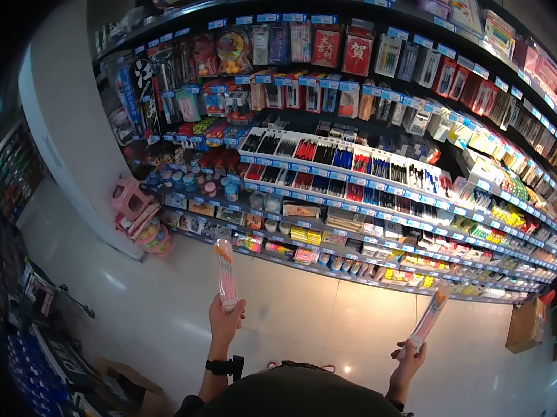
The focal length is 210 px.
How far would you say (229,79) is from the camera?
1.046m

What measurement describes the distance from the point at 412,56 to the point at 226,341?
4.228ft

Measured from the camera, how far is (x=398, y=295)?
163.7cm

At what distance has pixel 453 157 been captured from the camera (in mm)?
917

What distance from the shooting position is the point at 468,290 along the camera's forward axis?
140.3 centimetres

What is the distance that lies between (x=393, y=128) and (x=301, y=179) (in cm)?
71.2

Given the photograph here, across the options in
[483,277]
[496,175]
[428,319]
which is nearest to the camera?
[428,319]

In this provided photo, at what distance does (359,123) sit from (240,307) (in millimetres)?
1345

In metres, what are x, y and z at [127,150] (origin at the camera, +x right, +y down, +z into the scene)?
(-1.476, -0.573, 1.646)

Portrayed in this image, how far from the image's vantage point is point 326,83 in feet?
2.548

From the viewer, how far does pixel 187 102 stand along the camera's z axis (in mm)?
1218

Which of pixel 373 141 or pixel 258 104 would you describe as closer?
pixel 258 104

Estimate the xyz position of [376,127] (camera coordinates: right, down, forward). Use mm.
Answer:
(637, -554, 1249)

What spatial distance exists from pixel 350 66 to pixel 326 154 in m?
0.482

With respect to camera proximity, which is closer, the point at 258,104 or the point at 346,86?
the point at 346,86

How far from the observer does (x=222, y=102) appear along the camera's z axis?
118.2 centimetres

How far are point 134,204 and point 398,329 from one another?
2887 millimetres

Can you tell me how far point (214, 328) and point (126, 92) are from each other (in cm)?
200.6

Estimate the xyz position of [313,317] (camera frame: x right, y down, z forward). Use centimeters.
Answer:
(28.9, 94.2, 166.1)

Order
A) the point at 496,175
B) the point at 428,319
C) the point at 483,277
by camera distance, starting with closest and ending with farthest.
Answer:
1. the point at 428,319
2. the point at 496,175
3. the point at 483,277

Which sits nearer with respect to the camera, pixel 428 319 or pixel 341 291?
pixel 428 319

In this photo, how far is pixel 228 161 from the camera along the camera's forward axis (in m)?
1.547

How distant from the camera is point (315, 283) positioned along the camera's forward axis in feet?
6.097
